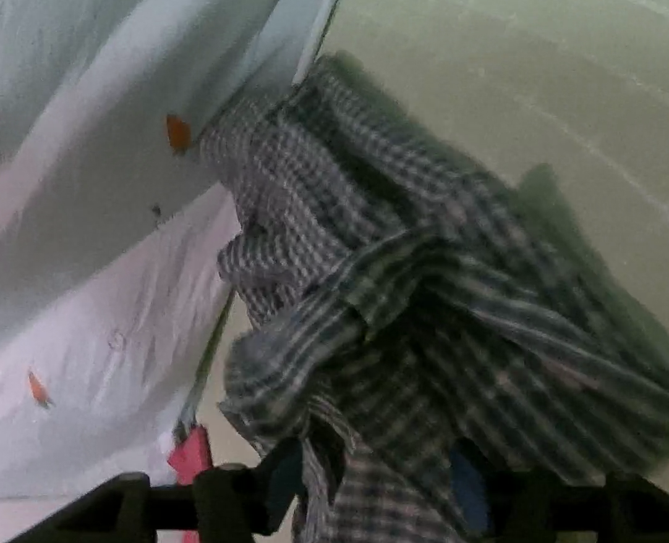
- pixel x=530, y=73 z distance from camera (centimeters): 21
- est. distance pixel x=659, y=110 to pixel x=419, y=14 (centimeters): 22
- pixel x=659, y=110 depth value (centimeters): 15
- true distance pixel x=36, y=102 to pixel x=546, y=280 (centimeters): 47
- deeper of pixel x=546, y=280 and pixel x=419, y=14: pixel x=419, y=14
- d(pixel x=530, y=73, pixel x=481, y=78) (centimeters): 4
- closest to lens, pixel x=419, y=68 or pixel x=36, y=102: pixel x=419, y=68
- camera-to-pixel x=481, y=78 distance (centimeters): 25
